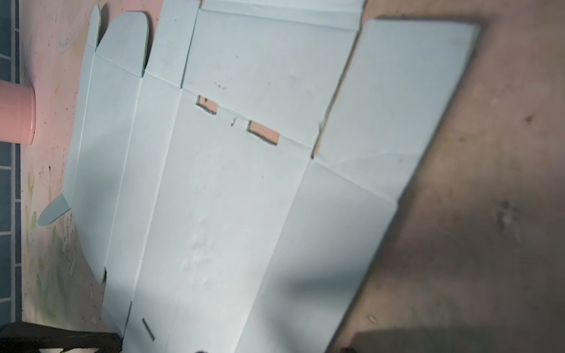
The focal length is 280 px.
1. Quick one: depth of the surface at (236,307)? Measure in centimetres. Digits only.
12.5
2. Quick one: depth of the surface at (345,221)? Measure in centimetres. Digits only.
9.7
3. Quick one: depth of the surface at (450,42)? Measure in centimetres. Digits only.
8.3
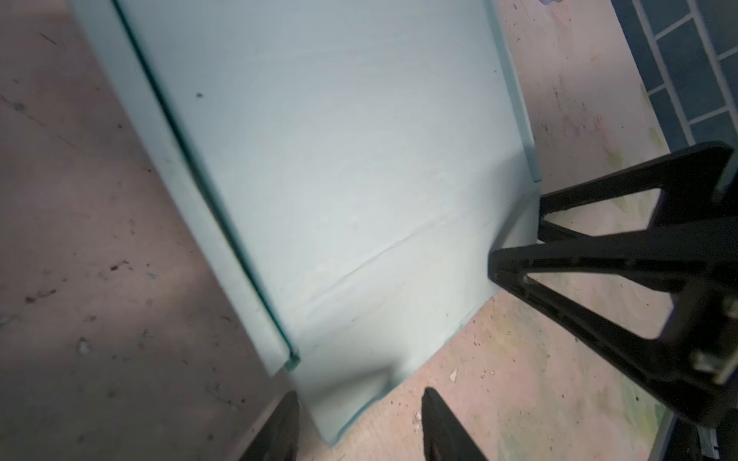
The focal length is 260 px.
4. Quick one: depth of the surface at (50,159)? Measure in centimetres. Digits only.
8.9
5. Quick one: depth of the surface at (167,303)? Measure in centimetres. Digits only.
9.7
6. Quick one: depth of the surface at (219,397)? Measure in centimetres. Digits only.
10.0
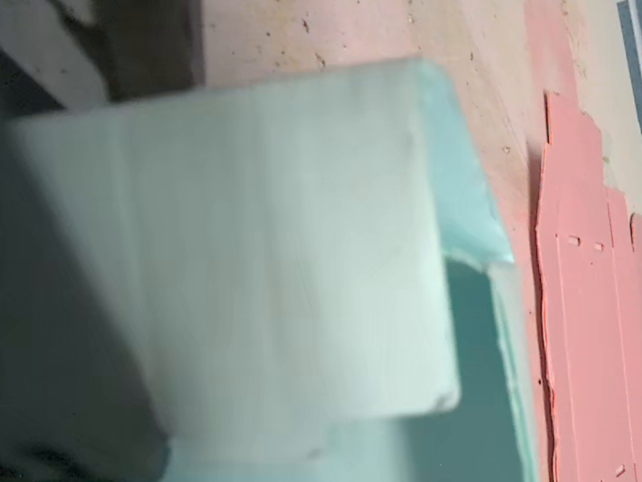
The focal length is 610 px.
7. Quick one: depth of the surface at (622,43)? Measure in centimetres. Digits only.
54.4
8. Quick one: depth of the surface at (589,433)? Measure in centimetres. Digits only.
34.2
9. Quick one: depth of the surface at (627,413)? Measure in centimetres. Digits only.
39.1
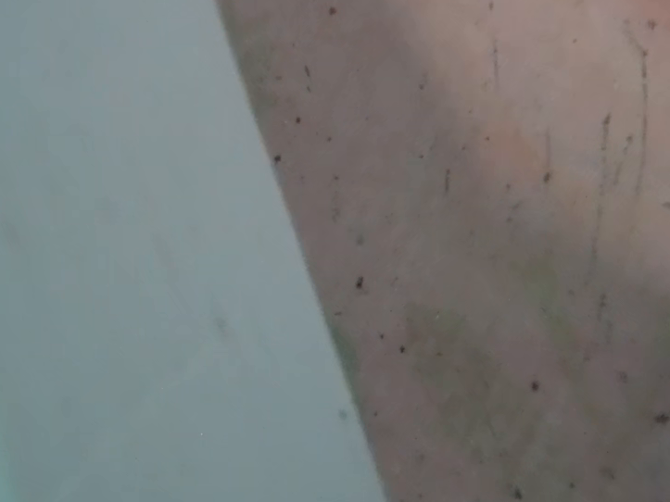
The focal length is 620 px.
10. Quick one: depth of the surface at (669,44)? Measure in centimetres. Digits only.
12.3
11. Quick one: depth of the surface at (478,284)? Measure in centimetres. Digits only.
12.3
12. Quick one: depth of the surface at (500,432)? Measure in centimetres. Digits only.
12.2
